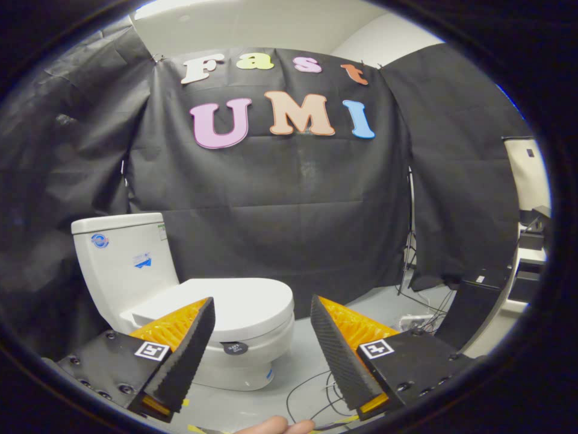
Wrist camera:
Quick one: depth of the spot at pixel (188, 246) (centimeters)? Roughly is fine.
81 centimeters

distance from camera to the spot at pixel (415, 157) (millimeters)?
1022 millimeters

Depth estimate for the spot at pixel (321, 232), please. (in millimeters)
924 millimeters

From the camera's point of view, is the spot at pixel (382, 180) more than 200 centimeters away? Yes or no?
No

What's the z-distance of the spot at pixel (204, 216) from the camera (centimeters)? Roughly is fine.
83 centimeters

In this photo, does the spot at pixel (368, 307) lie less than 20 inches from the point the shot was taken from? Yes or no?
No

